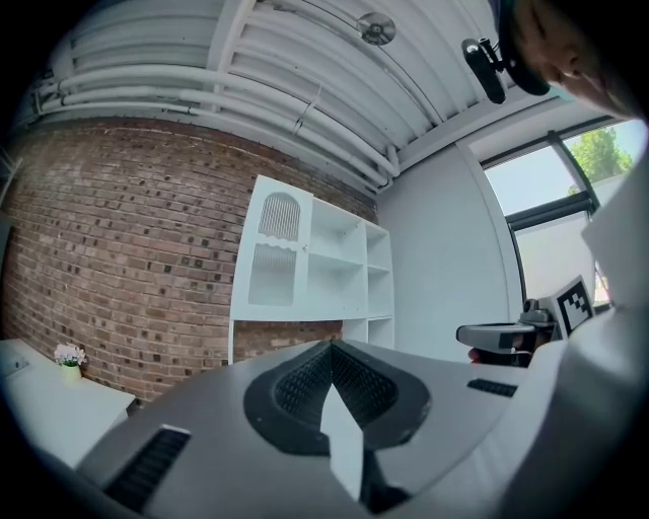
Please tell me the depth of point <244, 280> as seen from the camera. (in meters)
About 0.527m

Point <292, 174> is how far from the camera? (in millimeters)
About 1136mm

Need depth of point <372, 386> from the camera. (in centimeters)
About 6.5cm

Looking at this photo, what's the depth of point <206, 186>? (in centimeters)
About 74.8cm

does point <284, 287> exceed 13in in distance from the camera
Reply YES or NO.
YES

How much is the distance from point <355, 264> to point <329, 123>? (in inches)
About 39.3in

